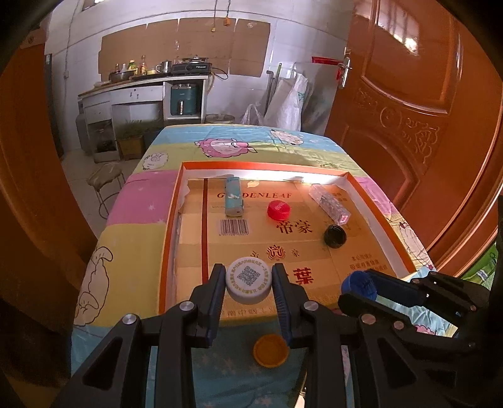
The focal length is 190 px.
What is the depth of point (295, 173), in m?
0.316
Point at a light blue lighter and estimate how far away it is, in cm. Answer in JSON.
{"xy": [233, 201], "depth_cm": 24.4}
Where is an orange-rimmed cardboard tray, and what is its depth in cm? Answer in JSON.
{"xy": [378, 216], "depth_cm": 25.7}
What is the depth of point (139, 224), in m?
0.216
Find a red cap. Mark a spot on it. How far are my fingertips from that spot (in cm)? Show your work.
Where the fingertips would meet: at (249, 269), depth: about 13.1 cm
Red cap: at (278, 209), depth: about 24.2 cm
Ahead = object depth - fingertip depth = 24.2 - 13.1 = 11.1 cm
Right of the fingertips: about 3.6 cm
Down from the fingertips: about -4.7 cm
Total distance = sqrt(ahead^2 + right^2 + down^2) = sqrt(11.1^2 + 3.6^2 + (-4.7)^2) = 12.6 cm
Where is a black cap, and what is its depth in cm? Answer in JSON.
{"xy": [335, 236], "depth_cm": 22.7}
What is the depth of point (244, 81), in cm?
158.0
